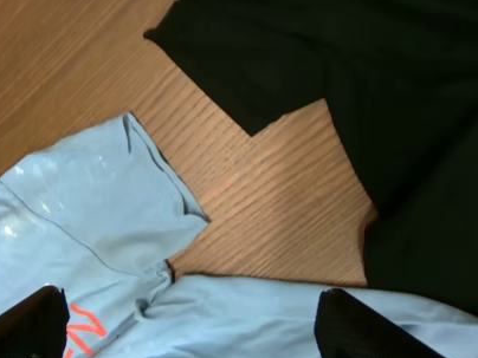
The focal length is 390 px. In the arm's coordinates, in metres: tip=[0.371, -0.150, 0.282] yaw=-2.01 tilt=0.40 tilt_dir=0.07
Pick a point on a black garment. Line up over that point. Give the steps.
Black garment: pixel (426, 39)
Where the gripper would land: (252, 179)
Gap right in the image ≈ 0.146 m
Gap up in the image ≈ 0.125 m
Image right, in the arm's axes = (cos(yaw), sin(yaw)) = (cos(-2.01), sin(-2.01)) = (-0.425, -0.905)
Image up, in the arm's axes = (-sin(yaw), cos(yaw)) = (0.905, -0.425)
Move = gap right · image right + gap up · image up = 0.146 · (-0.425, -0.905) + 0.125 · (0.905, -0.425) = (0.051, -0.185) m
Goal = tip + move = (0.371, -0.150) + (0.051, -0.185) = (0.422, -0.335) m
Length of the move = √(0.051² + (-0.185)²) = 0.192 m
Lined up already (within 0.02 m)? 0.192 ≥ 0.02, so no
